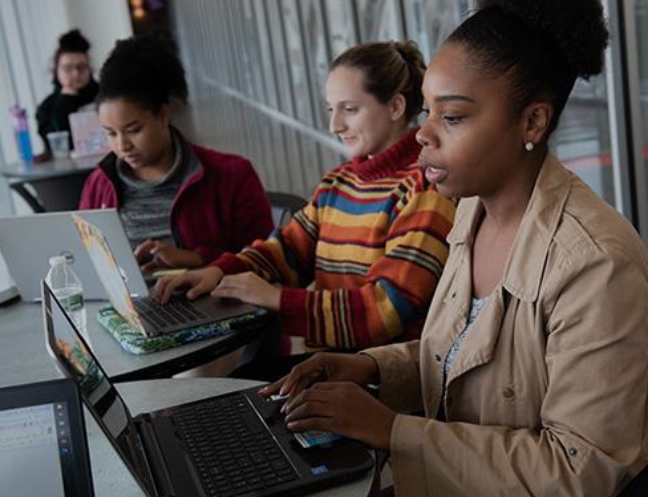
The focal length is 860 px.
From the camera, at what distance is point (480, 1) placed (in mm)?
1256

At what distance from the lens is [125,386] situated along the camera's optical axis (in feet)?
4.84

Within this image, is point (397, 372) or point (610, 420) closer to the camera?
point (610, 420)

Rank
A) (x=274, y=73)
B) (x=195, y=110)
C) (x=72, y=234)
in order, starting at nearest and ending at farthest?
(x=72, y=234) < (x=274, y=73) < (x=195, y=110)

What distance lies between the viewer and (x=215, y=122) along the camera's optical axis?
543 inches

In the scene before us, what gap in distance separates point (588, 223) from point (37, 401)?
711 millimetres

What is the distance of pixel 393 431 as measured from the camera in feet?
3.72

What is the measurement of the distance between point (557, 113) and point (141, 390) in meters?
0.80

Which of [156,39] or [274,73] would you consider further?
[274,73]

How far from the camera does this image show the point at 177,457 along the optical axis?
1.14m

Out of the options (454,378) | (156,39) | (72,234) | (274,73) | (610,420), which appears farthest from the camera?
(274,73)

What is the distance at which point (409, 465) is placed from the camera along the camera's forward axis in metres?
1.14

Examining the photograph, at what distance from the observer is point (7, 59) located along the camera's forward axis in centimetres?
560

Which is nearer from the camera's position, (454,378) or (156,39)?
(454,378)

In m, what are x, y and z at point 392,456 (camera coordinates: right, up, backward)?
(0.09, -0.27, -1.14)

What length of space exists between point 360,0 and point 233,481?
18.8 ft

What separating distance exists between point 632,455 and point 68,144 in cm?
427

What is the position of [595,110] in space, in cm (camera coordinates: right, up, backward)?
(111, 56, -353)

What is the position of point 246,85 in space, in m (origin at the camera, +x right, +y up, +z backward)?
(-1.32, 2.77, -14.64)

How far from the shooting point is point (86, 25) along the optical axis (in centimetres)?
690

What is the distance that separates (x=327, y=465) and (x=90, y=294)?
3.52 feet

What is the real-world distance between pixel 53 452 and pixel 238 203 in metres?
1.67

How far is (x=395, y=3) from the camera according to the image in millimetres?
5038
